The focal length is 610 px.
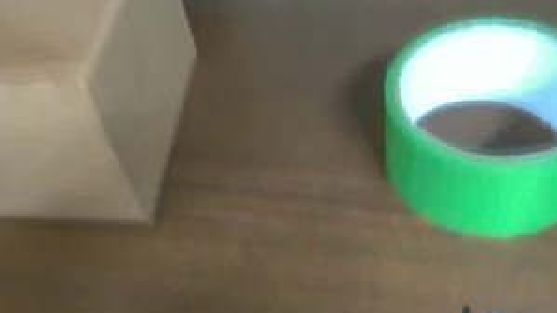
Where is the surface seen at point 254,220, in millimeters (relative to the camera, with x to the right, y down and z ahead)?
(-13, 32, 308)

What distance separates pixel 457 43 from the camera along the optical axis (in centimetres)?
30.5

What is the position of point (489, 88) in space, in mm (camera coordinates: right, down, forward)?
(106, -35, 331)

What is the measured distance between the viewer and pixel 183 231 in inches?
12.17

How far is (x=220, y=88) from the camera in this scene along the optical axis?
1.212 feet

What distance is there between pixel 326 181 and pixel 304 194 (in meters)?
0.014

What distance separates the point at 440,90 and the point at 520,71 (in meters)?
0.037

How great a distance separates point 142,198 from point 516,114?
0.194 m

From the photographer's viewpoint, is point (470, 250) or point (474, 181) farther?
point (470, 250)

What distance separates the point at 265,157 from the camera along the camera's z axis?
1.089ft

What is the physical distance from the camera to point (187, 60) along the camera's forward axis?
0.368 metres

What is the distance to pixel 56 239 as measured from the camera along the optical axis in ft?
1.032

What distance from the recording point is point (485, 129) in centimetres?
32.6

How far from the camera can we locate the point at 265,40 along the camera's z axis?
1.288 feet

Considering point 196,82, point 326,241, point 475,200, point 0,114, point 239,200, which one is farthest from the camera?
point 196,82

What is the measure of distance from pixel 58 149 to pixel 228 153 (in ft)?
0.333

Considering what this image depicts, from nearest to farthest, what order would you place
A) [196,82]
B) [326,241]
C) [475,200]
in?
1. [475,200]
2. [326,241]
3. [196,82]

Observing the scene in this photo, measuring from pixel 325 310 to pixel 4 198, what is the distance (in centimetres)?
17.7

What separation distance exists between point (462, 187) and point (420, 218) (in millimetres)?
37

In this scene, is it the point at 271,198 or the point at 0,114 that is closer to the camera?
the point at 0,114

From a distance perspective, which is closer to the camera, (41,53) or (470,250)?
(470,250)

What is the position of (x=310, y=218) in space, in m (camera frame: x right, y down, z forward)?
(0.014, 0.030, 0.305)

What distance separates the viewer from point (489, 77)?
325mm
